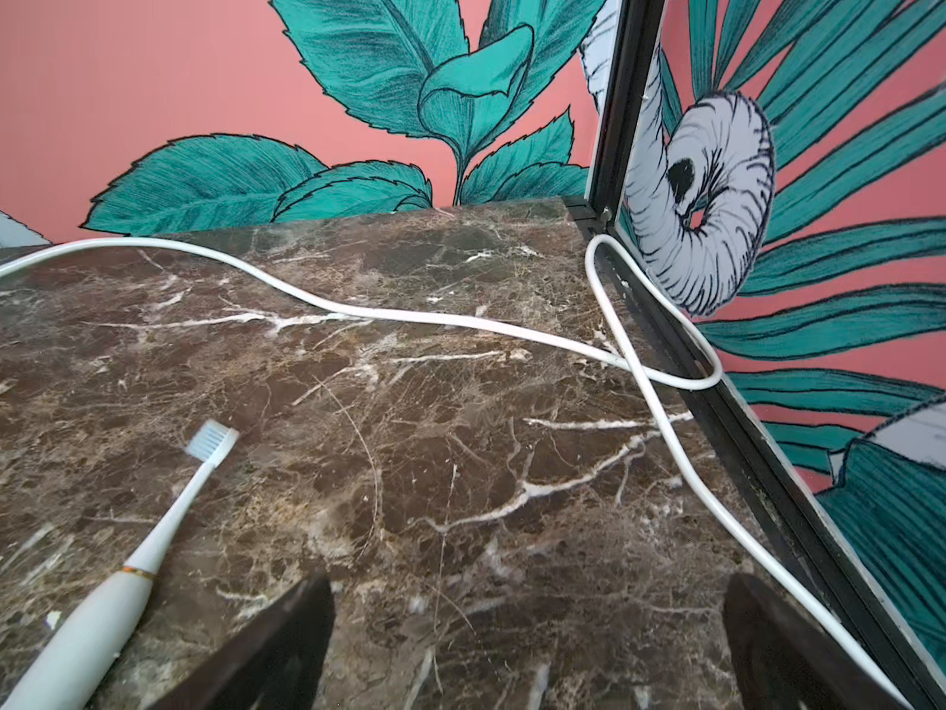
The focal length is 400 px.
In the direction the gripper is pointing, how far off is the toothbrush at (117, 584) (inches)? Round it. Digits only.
2

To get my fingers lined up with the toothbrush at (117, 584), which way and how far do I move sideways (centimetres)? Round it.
18 left

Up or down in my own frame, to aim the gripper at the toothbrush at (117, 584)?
down

